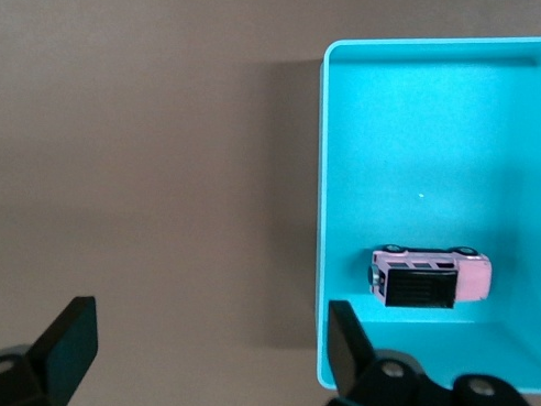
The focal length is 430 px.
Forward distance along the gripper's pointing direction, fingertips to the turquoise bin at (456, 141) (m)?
Around 0.292 m forward.
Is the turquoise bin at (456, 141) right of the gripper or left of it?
Right for the turquoise bin at (456, 141).
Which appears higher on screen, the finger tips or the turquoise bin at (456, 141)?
In the shot, the turquoise bin at (456, 141) appears higher than the finger tips.
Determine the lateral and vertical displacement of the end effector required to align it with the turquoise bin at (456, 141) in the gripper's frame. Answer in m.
The gripper should go 0.241 m right and 0.043 m up.
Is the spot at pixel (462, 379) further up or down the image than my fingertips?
In the image, the spot at pixel (462, 379) appears further down.
